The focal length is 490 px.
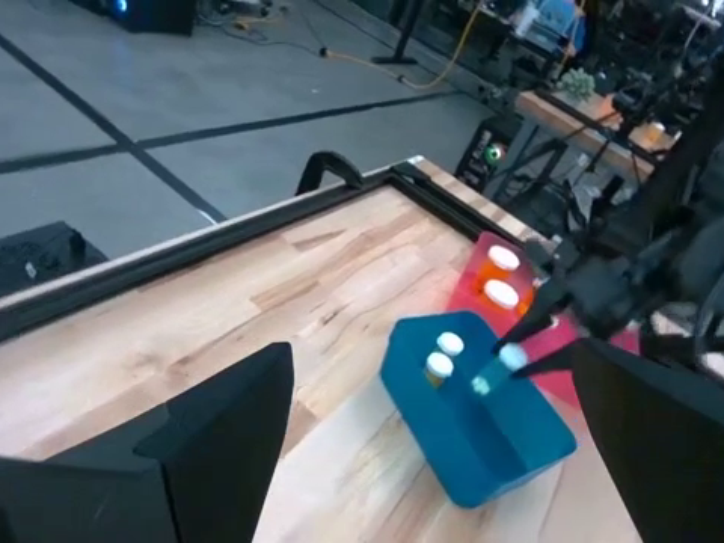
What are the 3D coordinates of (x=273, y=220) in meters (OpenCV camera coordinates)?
(-0.116, -0.067, 0.654)

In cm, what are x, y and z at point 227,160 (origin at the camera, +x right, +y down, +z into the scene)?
(-64.9, -53.6, 239.7)

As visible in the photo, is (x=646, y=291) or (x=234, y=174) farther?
(x=234, y=174)

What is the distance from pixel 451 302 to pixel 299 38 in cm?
426.9

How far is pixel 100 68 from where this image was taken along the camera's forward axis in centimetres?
263.0

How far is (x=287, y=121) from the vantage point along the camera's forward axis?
2.961m

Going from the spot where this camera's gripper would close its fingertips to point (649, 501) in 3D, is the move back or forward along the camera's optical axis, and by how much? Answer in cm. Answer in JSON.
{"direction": "back", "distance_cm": 3.2}

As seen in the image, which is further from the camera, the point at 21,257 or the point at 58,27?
the point at 58,27

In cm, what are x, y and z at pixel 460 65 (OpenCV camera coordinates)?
(98.3, -204.3, 480.5)

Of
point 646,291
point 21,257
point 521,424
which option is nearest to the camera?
point 646,291

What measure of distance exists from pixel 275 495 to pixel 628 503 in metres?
0.361

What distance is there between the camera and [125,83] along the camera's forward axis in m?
2.604

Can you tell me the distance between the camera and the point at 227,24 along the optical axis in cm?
387.8

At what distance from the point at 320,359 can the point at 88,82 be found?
2.584 meters

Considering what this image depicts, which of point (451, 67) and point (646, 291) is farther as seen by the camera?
point (451, 67)

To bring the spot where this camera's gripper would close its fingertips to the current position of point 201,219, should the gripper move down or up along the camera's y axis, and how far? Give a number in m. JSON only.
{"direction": "up", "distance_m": 0.229}

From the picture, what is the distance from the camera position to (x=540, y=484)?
1.608ft

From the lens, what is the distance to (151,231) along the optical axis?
184.2 cm

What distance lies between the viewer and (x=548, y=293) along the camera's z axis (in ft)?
1.474

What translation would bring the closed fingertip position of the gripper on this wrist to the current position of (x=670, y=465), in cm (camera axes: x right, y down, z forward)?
(3.1, 1.0, -3.7)

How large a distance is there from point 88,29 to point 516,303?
10.714 ft

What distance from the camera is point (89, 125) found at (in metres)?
2.213

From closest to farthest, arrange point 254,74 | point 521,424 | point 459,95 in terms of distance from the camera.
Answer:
point 521,424 < point 254,74 < point 459,95

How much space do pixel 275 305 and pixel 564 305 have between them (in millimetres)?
305

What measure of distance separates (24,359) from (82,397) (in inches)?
2.27

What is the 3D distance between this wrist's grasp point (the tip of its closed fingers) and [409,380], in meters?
0.383

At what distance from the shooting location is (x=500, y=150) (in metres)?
2.727
